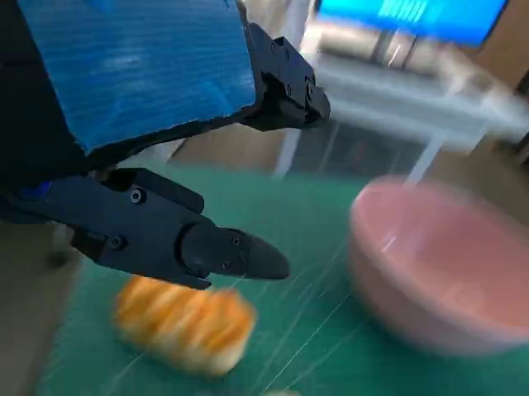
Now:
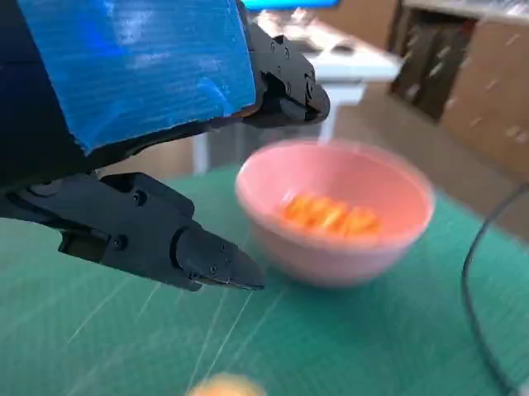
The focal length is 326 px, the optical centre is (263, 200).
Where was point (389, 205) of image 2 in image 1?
[496, 283]
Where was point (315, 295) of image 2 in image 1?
[389, 345]
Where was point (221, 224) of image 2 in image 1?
[311, 237]
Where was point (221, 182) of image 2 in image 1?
[319, 195]
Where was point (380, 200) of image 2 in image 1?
[486, 274]
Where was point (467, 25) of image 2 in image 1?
out of view
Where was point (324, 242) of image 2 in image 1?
[427, 302]
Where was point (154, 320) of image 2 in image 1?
hidden
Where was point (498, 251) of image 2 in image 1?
out of view
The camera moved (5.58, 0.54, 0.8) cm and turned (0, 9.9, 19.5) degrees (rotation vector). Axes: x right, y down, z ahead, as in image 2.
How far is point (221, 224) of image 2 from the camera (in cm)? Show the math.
In image 1: (311, 237)
Lens distortion: small
Corrected for the turn = (311, 237) rotated by (0, -9.9, -19.5) degrees = (265, 228)
Shift in x = 265 − 221 = 44 px
Pixels from centre = 265 − 263 = 2 px
Depth = (focal length × move right − pixels from centre × move ahead) ÷ shift = (326 × 5.58 − 2 × 0.8) ÷ 44 = (1819.08 − 1.6) ÷ 44 = 1817.48 ÷ 44 = 41.3 cm
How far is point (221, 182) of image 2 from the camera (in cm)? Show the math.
In image 1: (319, 195)
Lens distortion: small
Corrected for the turn = (319, 195) rotated by (0, -9.9, -19.5) degrees = (258, 186)
Shift in x = 258 − 221 = 37 px
Pixels from centre = 258 − 263 = -5 px
Depth = (focal length × move right − pixels from centre × move ahead) ÷ shift = (326 × 5.58 − (-5) × 0.8) ÷ 37 = (1819.08 − (-4)) ÷ 37 = 1823.08 ÷ 37 = 49.3 cm
